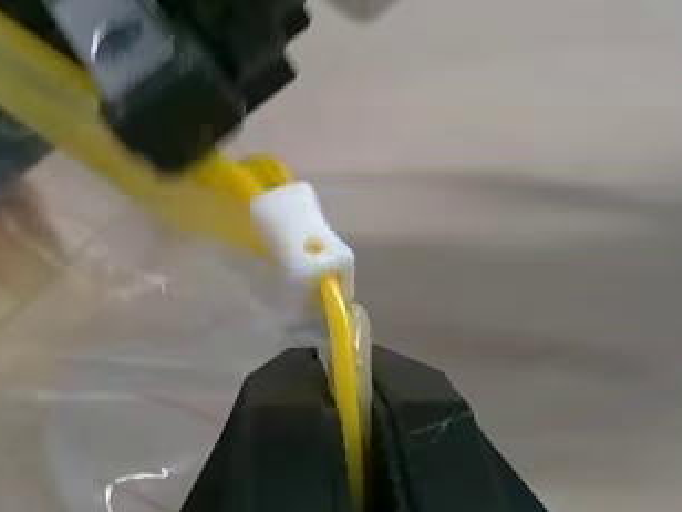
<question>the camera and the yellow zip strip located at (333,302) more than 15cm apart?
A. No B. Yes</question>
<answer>A</answer>
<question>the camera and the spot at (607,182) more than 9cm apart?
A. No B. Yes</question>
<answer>B</answer>
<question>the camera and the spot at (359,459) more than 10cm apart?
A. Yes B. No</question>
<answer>B</answer>
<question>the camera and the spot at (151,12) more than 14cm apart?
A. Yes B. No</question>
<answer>B</answer>
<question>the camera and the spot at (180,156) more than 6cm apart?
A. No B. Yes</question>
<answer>B</answer>
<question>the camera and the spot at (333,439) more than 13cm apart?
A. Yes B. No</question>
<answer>B</answer>
